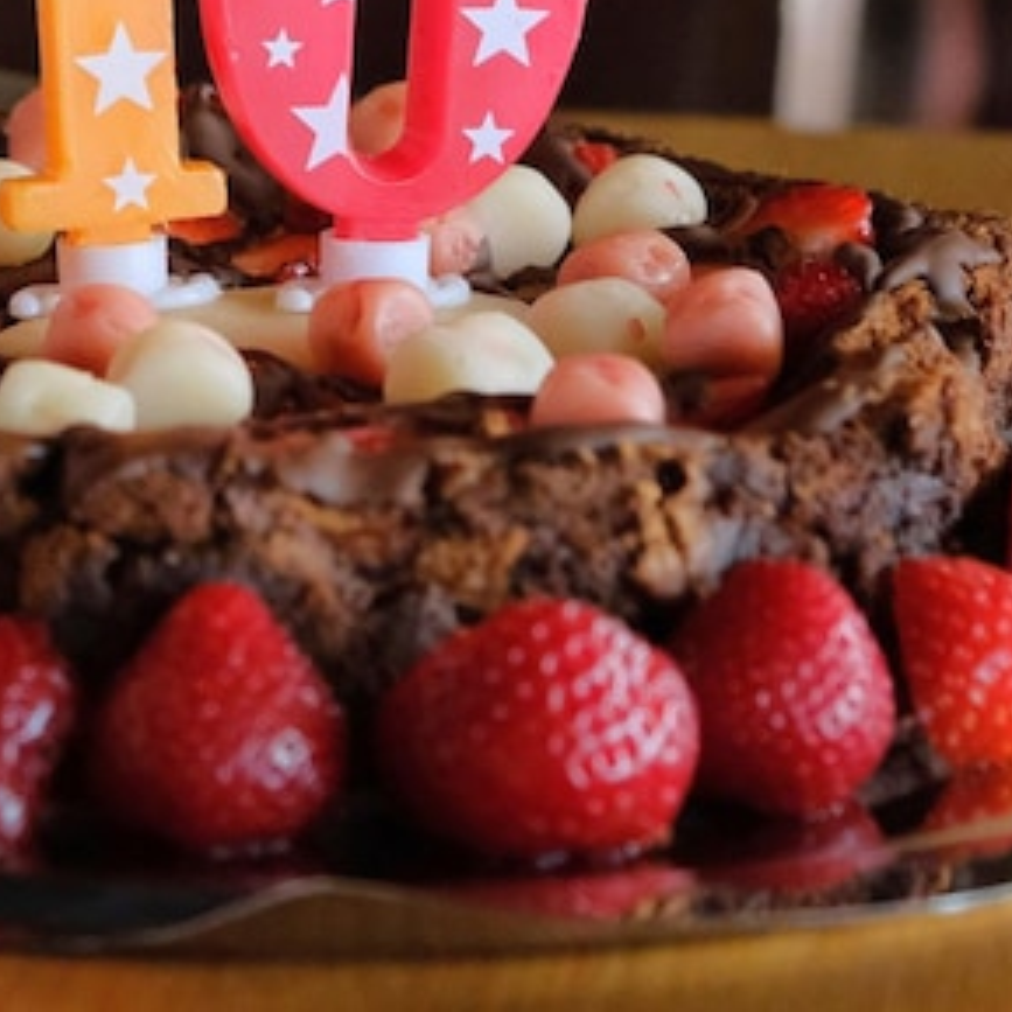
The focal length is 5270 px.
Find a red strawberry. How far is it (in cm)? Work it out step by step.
Location: (541, 733)
Opposite edges: (376, 733), (698, 737)
Size in pixels = √((698 - 376)² + (737 - 733)²) = 322 px
Real size ≈ 3.9 cm
Depth = focal length × real size / size in pixels = 5270 × 3.9 / 322 = 63.8 cm
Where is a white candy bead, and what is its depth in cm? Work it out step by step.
Location: (467, 358)
Opposite edges: (383, 379), (548, 348)
Size in pixels = √((548 - 383)² + (379 - 348)²) = 168 px
Real size ≈ 2.2 cm
Depth = focal length × real size / size in pixels = 5270 × 2.2 / 168 = 69.0 cm
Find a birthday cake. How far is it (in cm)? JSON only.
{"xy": [176, 484], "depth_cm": 65.2}
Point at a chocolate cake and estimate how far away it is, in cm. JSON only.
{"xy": [197, 498], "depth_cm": 65.2}
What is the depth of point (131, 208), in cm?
75.6
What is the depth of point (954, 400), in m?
0.70
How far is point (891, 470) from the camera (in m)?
0.69
